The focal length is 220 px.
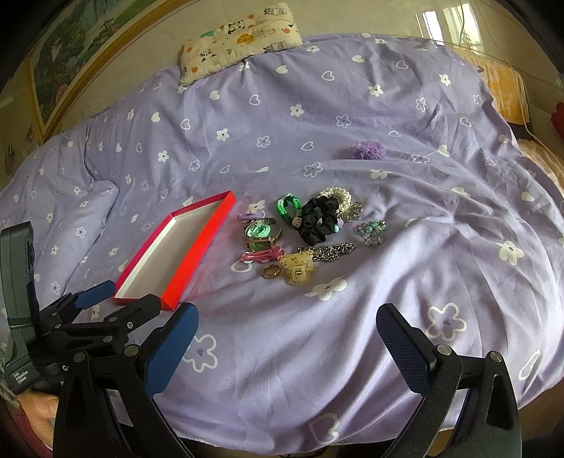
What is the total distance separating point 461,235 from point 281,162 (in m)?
0.439

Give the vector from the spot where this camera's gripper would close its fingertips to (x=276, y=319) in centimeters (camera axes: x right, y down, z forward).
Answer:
(-1.0, 3.4, 5.9)

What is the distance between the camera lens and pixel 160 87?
21.55 inches

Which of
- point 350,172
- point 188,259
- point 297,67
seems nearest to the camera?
point 188,259

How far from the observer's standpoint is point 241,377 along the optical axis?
167 millimetres

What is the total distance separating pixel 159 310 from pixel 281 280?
0.470 ft

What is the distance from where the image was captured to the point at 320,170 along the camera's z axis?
0.426 metres

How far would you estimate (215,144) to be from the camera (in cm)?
62.5

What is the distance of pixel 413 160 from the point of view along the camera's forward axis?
0.390m

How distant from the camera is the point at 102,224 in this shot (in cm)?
66.7

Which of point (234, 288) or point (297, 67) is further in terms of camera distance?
point (297, 67)

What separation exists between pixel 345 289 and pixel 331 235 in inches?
4.46

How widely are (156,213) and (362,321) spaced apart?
25.57 inches

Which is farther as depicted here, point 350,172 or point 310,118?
point 310,118

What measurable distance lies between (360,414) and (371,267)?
0.138 meters

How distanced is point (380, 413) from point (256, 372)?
0.374 ft

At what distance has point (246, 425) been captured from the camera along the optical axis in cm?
14.6

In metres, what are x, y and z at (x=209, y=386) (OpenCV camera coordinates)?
(-0.073, 0.138, 0.164)

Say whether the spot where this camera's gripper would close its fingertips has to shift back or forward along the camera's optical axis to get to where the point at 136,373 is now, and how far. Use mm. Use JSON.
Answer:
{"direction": "back", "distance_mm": 78}

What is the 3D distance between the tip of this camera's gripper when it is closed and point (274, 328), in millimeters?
70

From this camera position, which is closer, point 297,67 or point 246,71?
point 297,67

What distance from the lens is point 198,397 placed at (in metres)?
0.159

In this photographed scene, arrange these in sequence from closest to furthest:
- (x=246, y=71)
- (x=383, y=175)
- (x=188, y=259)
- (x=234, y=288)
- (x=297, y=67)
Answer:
(x=234, y=288)
(x=188, y=259)
(x=383, y=175)
(x=297, y=67)
(x=246, y=71)

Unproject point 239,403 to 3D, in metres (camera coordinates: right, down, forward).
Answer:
(-0.043, 0.148, 0.155)

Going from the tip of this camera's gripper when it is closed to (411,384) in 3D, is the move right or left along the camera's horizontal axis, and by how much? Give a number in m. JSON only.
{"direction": "right", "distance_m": 0.051}

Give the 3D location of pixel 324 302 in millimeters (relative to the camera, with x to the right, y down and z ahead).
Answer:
(34, 55, 188)

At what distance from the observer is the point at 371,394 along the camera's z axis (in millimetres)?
134
